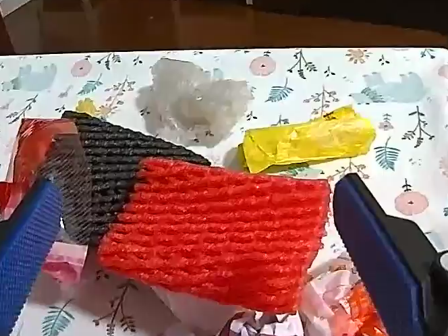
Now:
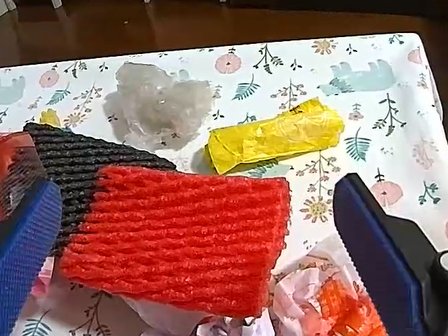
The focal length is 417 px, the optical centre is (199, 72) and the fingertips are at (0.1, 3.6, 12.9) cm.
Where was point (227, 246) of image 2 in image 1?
[269, 243]
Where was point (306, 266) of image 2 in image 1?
[336, 268]
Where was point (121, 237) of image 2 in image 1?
[161, 228]
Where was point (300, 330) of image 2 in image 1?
[329, 330]
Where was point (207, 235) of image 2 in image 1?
[249, 232]
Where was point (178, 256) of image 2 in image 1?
[219, 250]
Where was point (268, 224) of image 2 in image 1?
[309, 223]
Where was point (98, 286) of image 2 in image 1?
[136, 276]
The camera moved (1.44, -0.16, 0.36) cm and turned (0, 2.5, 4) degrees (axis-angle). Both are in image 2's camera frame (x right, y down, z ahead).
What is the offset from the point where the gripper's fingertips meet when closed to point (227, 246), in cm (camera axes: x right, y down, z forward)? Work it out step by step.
In image 1: (269, 243)
Lens distortion: too large to triangulate
Depth by eye ~ 14.9 cm
Right of the camera ~ 1.1 cm
Down from the camera ~ 6.7 cm
Offset = (right, down, depth) - fingertips = (1.1, 6.7, 14.9) - (0.1, 3.6, 12.9) = (1.0, 3.1, 2.0) cm
Between the fingers? no
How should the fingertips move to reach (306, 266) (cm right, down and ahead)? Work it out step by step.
In image 1: (336, 268)
Lens distortion: too large to triangulate
Depth by eye ~ 17.4 cm
Right of the camera ~ 5.0 cm
Down from the camera ~ 9.0 cm
Offset = (right, down, depth) - fingertips = (5.0, 9.0, 17.4) - (0.1, 3.6, 12.9) = (4.9, 5.4, 4.5) cm
Between the fingers? no
